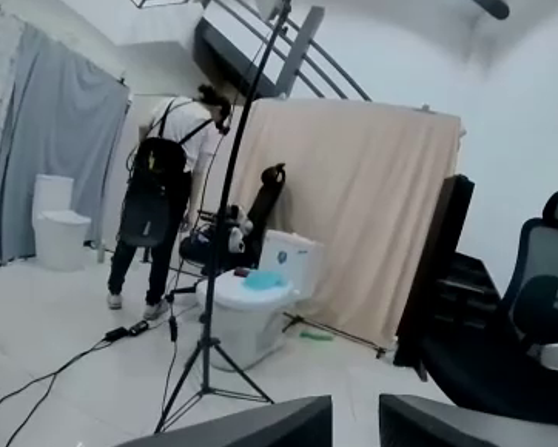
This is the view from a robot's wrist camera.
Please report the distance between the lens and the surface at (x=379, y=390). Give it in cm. I'd say 96.6 centimetres.
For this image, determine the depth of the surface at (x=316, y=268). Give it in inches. Approximately 53.3 inches.
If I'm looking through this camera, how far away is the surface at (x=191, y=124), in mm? About 1454 millimetres.
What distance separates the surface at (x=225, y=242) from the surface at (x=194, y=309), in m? Looks like 0.594 metres.
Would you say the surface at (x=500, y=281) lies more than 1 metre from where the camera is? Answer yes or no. yes
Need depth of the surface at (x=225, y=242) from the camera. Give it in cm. Maybe 162.4 centimetres.
